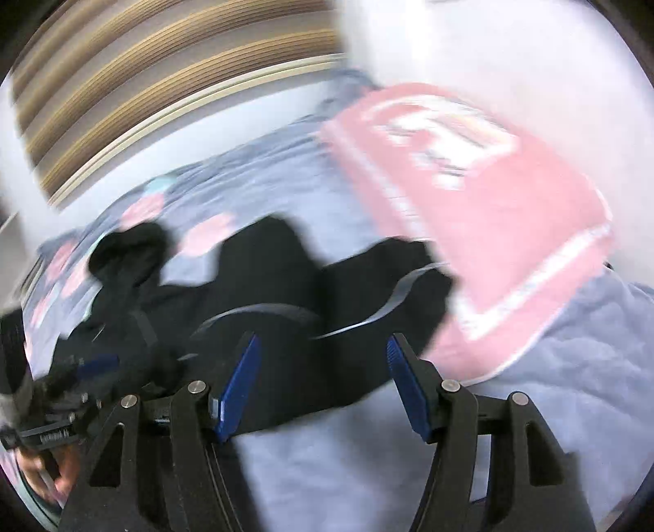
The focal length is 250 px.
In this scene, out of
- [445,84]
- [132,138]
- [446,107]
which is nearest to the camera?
[446,107]

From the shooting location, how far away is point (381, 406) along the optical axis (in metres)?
0.231

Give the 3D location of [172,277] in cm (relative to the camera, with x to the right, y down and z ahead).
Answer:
(-30.7, 1.0, 43.7)

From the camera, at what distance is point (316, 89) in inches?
29.33

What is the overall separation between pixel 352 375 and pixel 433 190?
269 millimetres

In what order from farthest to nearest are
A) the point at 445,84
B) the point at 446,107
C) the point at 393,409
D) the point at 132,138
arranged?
1. the point at 132,138
2. the point at 445,84
3. the point at 446,107
4. the point at 393,409

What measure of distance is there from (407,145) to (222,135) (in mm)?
715

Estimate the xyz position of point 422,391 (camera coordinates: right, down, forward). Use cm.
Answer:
(3.2, 3.9, 7.2)

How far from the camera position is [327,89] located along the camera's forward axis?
0.754 metres

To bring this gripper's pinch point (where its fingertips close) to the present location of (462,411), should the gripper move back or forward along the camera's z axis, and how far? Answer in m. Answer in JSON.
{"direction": "back", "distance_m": 0.071}

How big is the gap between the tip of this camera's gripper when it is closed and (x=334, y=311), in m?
0.173

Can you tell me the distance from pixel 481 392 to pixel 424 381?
20.8 cm

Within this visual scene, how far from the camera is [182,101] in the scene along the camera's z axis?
613mm

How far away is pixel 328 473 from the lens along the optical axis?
0.194m

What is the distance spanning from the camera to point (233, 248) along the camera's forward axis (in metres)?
0.273

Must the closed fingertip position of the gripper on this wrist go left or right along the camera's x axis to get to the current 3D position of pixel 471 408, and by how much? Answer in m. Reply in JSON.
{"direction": "right", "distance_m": 0.043}

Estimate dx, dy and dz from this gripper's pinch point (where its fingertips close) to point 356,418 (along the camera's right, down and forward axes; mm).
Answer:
(31, 115, 100)

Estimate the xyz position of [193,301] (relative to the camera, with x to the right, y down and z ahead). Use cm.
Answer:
(-21.5, 4.7, 36.6)

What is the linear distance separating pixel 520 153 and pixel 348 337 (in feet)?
1.266

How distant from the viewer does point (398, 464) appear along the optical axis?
0.187m

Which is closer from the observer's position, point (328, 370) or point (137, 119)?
point (328, 370)

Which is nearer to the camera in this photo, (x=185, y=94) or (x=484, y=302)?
(x=484, y=302)

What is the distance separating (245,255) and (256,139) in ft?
2.265

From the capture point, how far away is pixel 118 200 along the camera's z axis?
0.762 m

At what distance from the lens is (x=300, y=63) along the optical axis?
64.4 cm

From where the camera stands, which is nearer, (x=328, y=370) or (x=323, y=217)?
(x=328, y=370)

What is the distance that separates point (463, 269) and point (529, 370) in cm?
14.9
